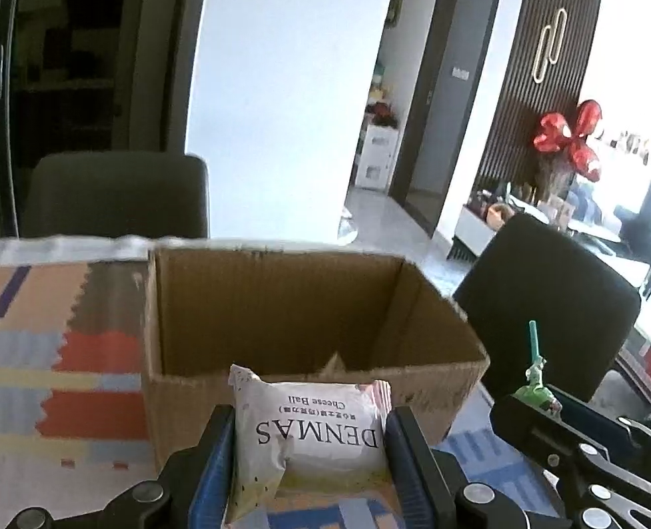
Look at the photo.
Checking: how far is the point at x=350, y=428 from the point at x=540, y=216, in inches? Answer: About 104.0 inches.
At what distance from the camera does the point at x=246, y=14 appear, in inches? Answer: About 44.0 inches.
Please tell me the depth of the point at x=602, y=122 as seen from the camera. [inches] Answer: About 93.2 inches.
